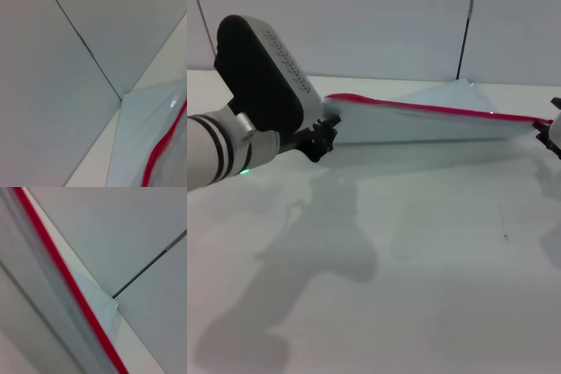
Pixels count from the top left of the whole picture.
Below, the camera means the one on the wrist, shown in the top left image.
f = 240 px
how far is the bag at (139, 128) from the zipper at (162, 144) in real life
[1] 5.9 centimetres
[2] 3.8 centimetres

[1]

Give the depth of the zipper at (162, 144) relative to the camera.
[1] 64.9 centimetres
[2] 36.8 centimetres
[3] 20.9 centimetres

[2]

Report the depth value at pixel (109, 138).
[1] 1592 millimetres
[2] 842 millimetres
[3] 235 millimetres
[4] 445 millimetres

[4]

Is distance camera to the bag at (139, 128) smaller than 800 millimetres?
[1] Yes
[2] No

[1]

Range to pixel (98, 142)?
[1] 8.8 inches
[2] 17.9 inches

[2]

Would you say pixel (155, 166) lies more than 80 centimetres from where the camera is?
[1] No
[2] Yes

[1]

